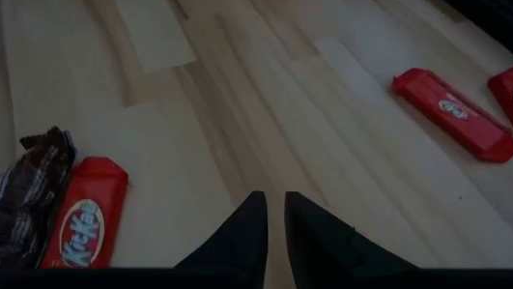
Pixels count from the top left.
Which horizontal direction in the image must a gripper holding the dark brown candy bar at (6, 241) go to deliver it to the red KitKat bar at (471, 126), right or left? Right
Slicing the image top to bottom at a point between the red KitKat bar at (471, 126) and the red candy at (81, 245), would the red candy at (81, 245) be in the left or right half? Left
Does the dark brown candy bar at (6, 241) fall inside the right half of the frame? No
